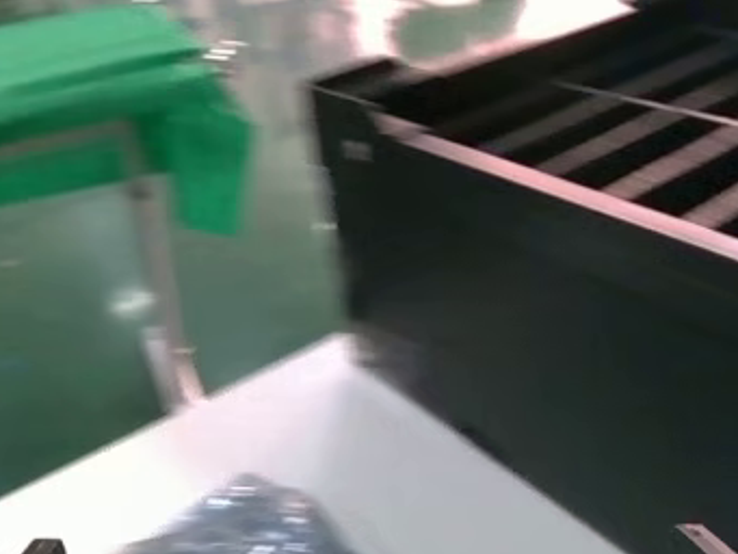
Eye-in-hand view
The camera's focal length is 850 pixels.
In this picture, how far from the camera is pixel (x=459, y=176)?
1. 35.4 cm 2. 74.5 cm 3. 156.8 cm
1
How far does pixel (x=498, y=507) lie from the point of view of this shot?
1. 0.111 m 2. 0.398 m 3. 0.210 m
2
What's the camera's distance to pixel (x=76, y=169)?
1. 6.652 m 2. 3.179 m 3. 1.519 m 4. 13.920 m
3
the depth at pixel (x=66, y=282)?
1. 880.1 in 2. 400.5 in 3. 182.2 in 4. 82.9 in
4
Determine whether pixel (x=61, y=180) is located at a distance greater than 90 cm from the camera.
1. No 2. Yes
2
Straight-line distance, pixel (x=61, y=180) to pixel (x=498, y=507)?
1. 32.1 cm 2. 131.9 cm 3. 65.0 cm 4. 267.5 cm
2
